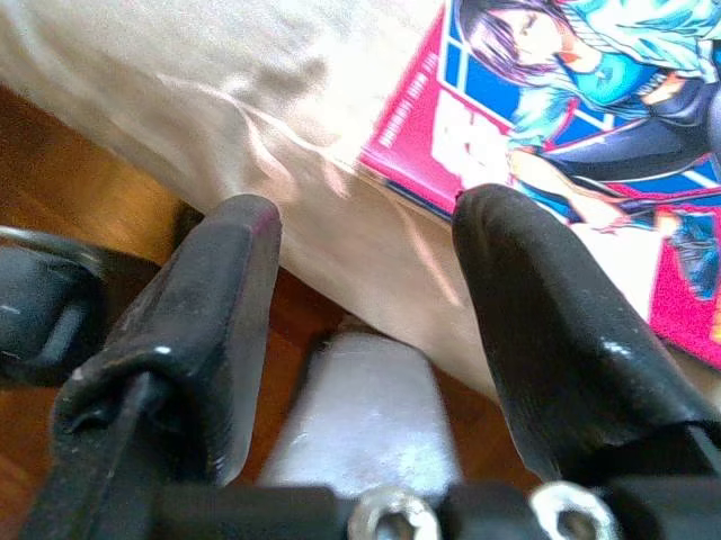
* **sensor-to-glossy paper comic book at pixel (586, 158) distance:** 22.8 cm
* **the point at (542, 149) depth value:** 22.9 cm
* **est. distance the point at (222, 171) to the glossy paper comic book at pixel (586, 158):** 20.5 cm
* **far object the point at (678, 505) vs the point at (224, 25):** the point at (224, 25)
* **the point at (222, 171) depth estimate:** 27.3 cm
* **measured distance the point at (576, 422) to the point at (542, 149):** 19.9 cm
